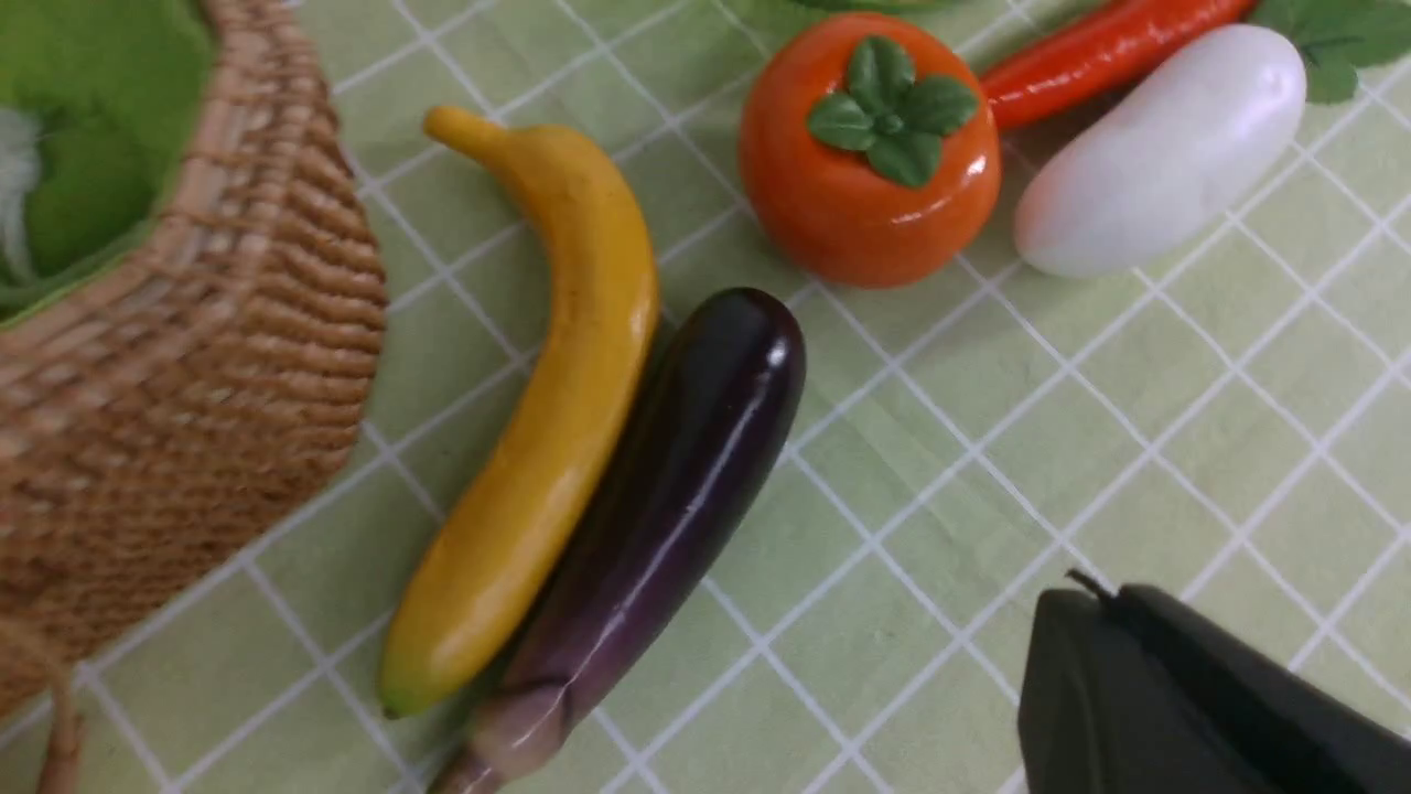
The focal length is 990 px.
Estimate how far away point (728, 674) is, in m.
0.30
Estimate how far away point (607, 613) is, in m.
0.26
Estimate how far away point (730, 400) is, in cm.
28.6
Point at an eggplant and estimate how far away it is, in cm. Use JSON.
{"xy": [661, 485], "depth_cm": 27.6}
